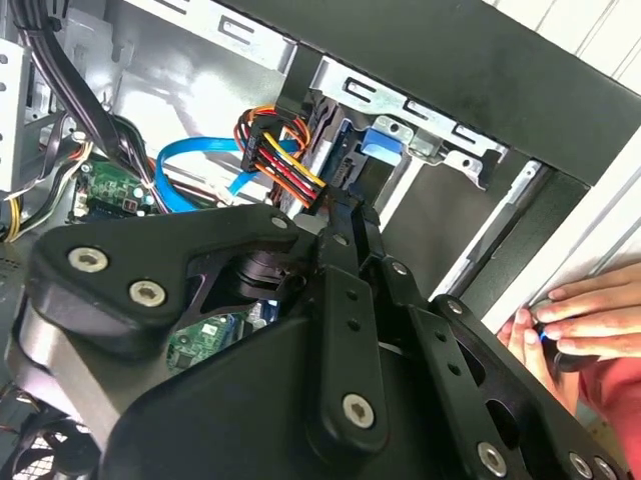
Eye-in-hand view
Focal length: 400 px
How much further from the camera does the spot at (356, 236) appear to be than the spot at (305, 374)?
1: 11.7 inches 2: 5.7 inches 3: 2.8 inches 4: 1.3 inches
3
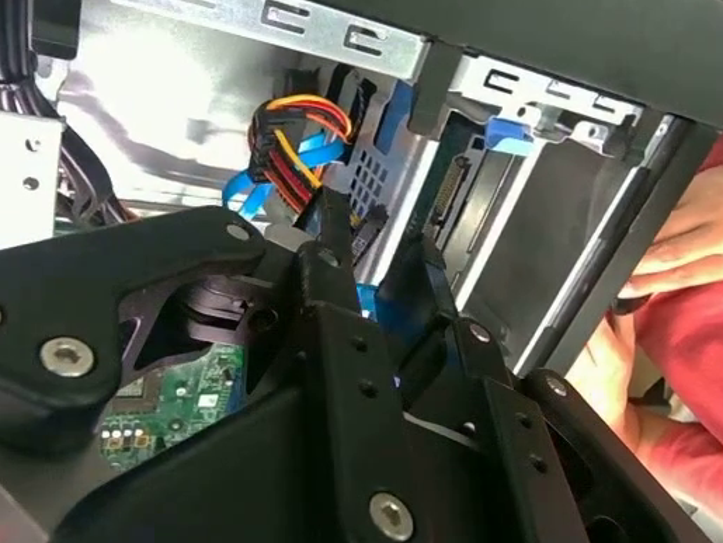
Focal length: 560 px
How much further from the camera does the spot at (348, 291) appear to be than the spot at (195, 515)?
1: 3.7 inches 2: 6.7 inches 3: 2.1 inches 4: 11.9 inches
3
